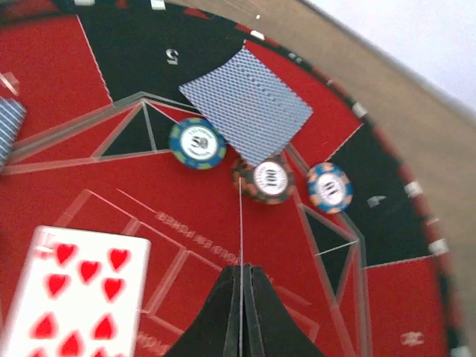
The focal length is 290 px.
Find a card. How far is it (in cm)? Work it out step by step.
Location: (76, 305)
Edge pixels: (17, 289), (140, 307)
Apparent size = sqrt((140 - 17)^2 + (307 - 289)^2) = 124 px
True size ≈ 6.7 cm
Depth = focal length * true size / apparent size = 290 * 6.7 / 124 = 15.7 cm
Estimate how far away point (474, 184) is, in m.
0.33
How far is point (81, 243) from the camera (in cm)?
17.4
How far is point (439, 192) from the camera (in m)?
0.30
